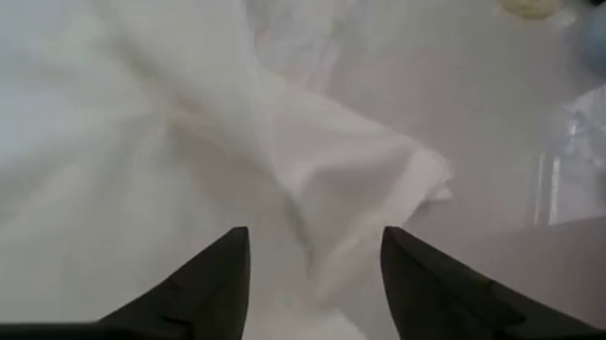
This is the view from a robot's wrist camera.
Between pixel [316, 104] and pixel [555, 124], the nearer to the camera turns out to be pixel [316, 104].
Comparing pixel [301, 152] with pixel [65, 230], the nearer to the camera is pixel [65, 230].
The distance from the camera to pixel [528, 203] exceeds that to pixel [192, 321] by 0.19 m.
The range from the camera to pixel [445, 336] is 0.07 m.
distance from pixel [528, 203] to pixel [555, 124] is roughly 0.08 m
